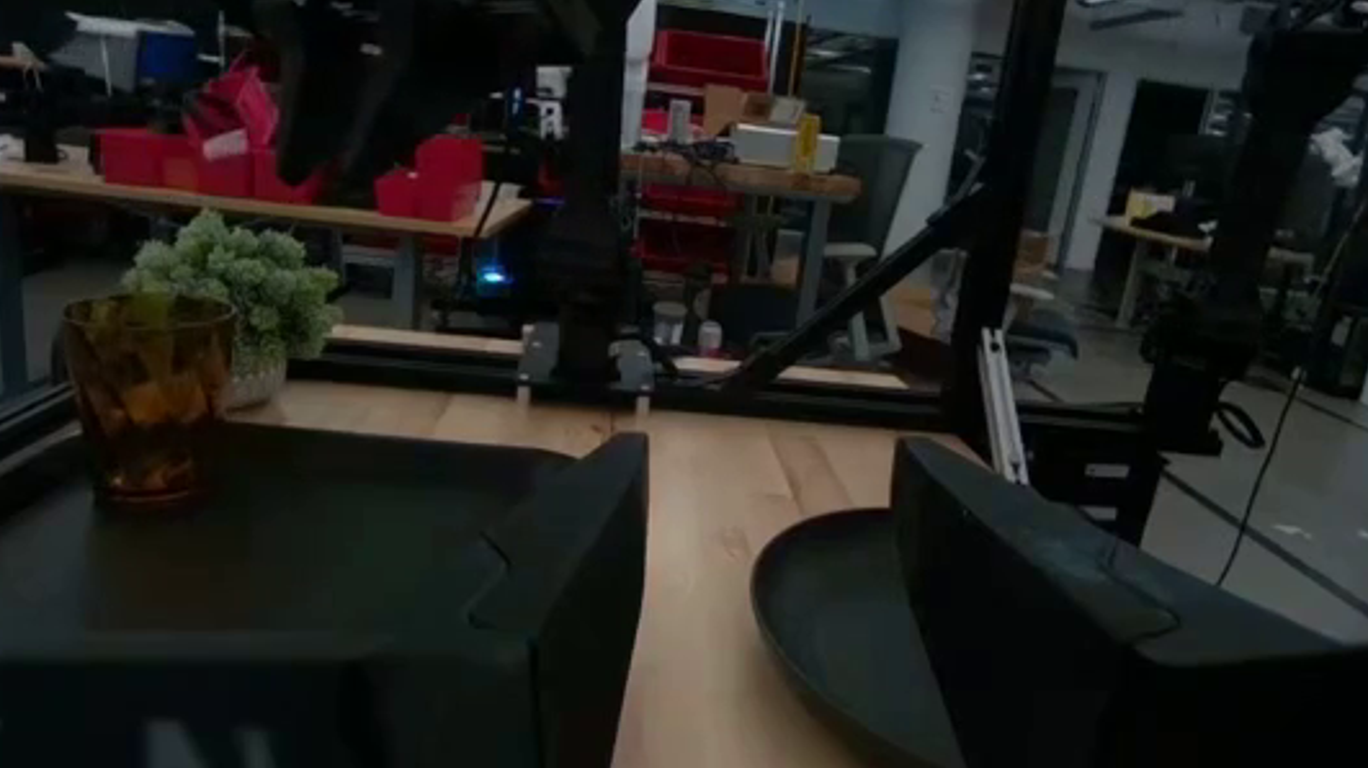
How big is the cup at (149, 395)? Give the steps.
Actual span ≈ 13.9 cm
Edge pixels: (149, 289), (149, 503)
Apparent span = 503 - 289 = 214 px
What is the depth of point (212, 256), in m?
0.617
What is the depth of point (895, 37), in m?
5.506
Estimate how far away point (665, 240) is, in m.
3.176
